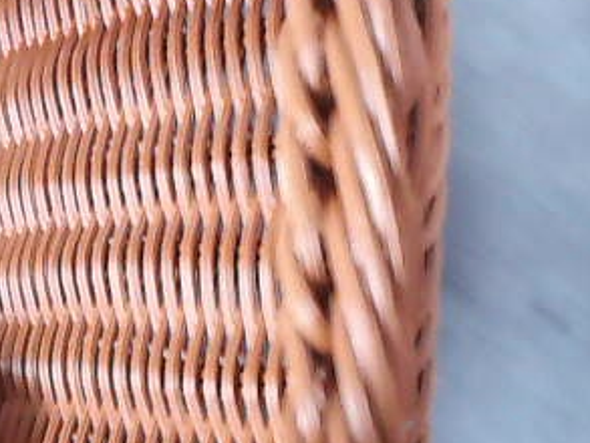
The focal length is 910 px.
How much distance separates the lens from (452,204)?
0.749ft

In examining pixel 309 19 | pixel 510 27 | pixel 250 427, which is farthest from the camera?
pixel 510 27

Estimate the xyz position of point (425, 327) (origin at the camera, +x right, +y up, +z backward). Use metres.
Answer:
(0.016, -0.013, -0.110)

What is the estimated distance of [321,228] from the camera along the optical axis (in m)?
0.098

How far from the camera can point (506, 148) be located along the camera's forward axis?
224 mm

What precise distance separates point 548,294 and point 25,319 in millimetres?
125

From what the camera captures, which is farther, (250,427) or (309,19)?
(250,427)

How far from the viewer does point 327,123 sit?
0.099 meters

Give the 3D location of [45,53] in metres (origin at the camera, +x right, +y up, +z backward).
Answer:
(-0.061, 0.041, -0.233)

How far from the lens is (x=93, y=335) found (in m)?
0.202

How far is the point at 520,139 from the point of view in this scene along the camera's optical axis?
0.730ft

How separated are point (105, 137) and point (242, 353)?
0.213 feet

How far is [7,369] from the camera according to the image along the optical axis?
0.222 meters

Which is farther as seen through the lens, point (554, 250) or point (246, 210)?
point (554, 250)

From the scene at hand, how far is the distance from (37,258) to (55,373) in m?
0.029

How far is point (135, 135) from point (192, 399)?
62 millimetres

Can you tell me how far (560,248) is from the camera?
212mm

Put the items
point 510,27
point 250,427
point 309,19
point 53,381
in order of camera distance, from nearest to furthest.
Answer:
1. point 309,19
2. point 250,427
3. point 53,381
4. point 510,27

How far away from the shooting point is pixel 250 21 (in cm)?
19.2

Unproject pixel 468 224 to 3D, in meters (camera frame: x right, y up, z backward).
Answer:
(0.043, -0.001, -0.225)

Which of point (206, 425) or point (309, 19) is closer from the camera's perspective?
point (309, 19)

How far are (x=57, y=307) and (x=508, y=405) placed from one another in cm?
10.8

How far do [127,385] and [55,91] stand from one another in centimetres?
7.8
